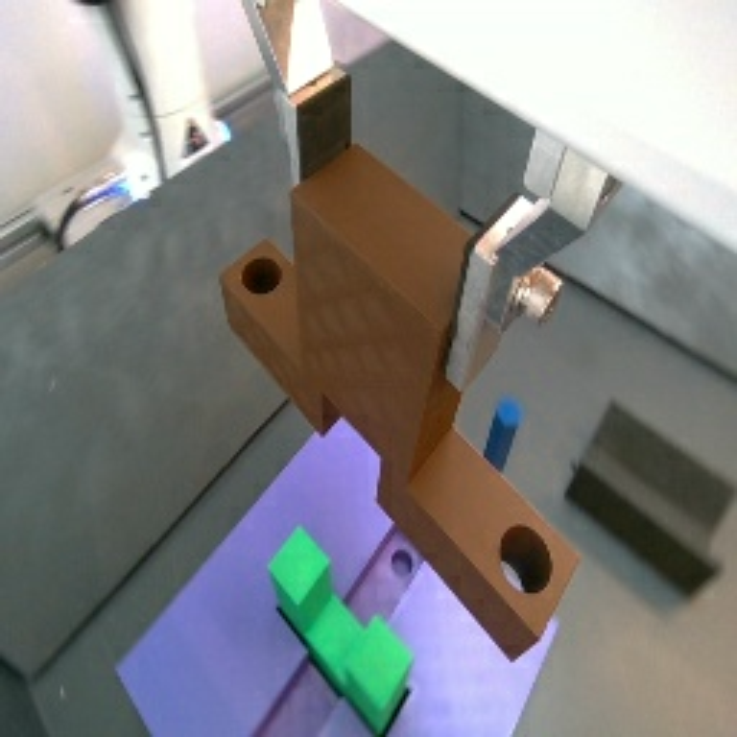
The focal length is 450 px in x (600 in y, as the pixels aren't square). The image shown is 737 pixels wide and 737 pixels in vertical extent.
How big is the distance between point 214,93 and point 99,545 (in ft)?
2.07

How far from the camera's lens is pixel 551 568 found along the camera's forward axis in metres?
0.17

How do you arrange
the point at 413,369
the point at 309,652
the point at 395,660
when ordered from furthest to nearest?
the point at 309,652 > the point at 395,660 > the point at 413,369

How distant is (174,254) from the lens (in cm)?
43.5

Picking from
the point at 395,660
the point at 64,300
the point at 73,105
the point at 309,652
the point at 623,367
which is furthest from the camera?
the point at 73,105

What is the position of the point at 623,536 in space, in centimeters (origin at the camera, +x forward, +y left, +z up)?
(41.4, -24.4, -11.5)

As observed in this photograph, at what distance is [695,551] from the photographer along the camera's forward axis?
36.6cm

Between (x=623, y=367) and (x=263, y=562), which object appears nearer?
(x=263, y=562)

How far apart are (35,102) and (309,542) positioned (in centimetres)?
62.4

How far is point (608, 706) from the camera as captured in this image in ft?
1.16

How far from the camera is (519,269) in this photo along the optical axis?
4.19 inches

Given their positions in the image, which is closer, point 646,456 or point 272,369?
point 272,369

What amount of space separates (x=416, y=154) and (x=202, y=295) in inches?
13.22

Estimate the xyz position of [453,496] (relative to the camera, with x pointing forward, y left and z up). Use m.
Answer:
(0.187, -0.039, -0.039)

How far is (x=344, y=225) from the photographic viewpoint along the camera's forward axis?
0.14 m

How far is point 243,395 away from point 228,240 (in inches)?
4.80

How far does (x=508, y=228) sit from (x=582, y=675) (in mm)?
361

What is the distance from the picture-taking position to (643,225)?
1.828 ft

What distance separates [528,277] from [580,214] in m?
0.02

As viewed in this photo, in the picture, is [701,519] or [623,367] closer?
[701,519]

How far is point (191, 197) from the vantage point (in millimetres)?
445

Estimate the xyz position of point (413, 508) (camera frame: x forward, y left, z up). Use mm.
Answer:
(190, -22, -43)

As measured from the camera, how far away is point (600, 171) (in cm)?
8.7
